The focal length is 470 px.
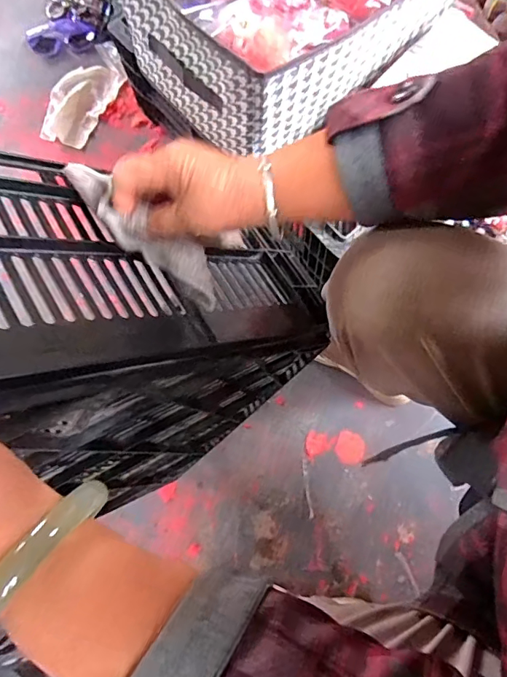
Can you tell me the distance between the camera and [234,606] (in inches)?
8.26

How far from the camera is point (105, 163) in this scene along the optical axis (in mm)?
960

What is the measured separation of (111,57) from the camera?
1.039m

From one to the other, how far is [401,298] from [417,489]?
0.502m

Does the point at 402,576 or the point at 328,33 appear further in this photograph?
the point at 402,576

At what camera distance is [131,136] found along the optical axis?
38.51 inches

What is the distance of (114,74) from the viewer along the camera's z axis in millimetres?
1036

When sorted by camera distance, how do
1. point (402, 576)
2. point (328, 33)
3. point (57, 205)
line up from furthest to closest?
point (402, 576)
point (328, 33)
point (57, 205)

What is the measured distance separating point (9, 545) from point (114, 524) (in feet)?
1.881

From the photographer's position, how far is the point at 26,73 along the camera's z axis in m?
1.058

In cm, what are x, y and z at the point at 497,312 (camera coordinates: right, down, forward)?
(17.1, -1.7, 32.3)

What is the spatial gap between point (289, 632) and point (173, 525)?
55.2 cm

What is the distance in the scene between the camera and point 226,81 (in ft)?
1.917

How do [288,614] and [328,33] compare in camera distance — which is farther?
[328,33]

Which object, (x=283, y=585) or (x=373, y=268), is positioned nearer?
(x=373, y=268)

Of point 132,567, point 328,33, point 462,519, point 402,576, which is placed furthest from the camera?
point 402,576

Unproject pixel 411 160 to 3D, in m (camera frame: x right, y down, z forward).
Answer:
(0.103, -0.114, 0.303)

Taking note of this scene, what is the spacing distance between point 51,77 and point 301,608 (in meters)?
1.173

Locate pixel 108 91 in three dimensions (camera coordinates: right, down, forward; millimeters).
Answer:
(-305, -520, 1028)

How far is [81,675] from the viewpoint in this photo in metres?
0.192

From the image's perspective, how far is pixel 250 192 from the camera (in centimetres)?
34.3

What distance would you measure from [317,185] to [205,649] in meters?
0.282

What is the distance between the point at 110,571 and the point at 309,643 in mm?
94
